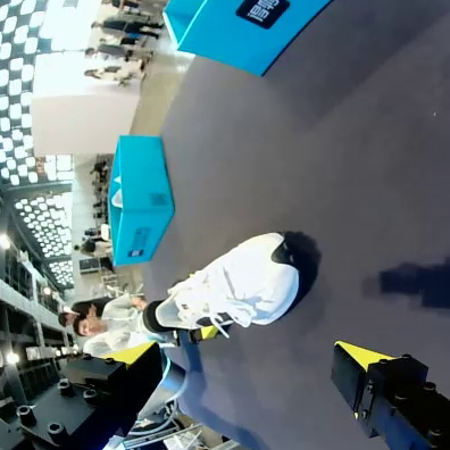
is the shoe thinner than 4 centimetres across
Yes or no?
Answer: no
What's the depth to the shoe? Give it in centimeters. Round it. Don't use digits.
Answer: twenty-seven centimetres
